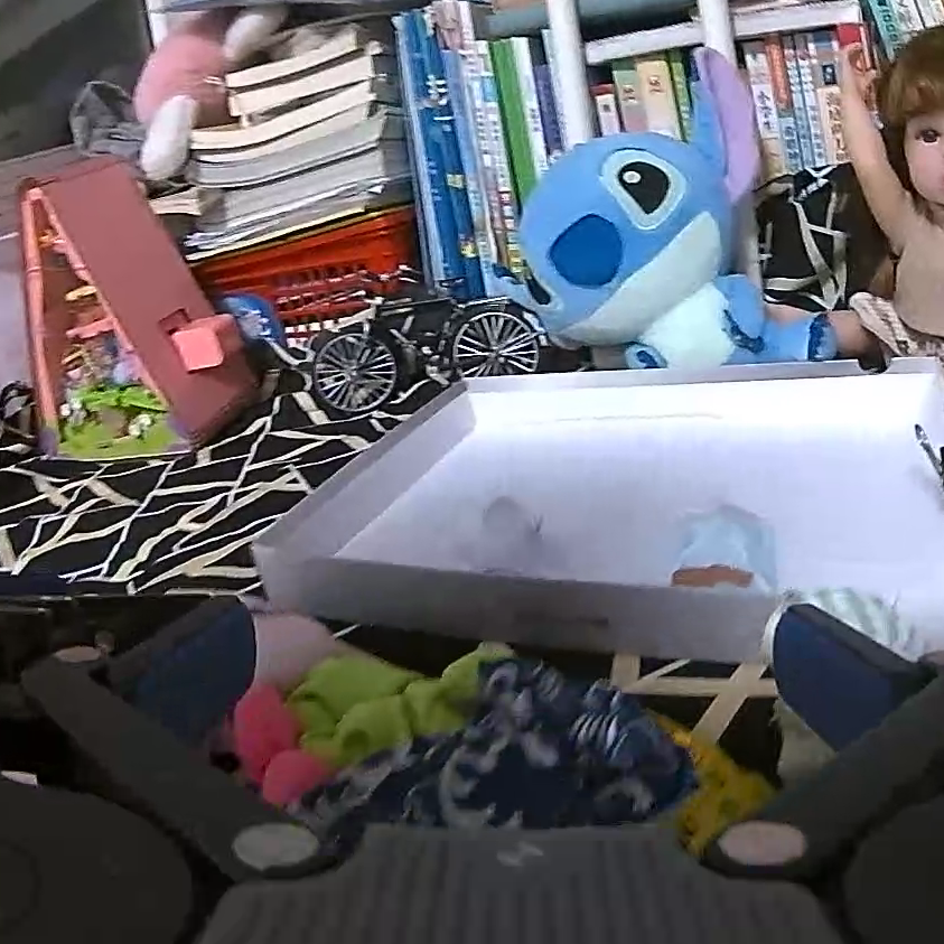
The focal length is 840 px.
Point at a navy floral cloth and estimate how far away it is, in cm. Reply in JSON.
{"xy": [553, 749], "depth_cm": 18.2}
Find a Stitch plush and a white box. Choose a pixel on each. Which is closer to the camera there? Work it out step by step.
Stitch plush: at (628, 229), depth ≈ 47.6 cm
White box: at (814, 446), depth ≈ 42.5 cm
Comparison: 42.5 < 47.6
Closer: white box
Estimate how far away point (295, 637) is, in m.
0.291
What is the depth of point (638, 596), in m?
0.288
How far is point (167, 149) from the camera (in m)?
0.651
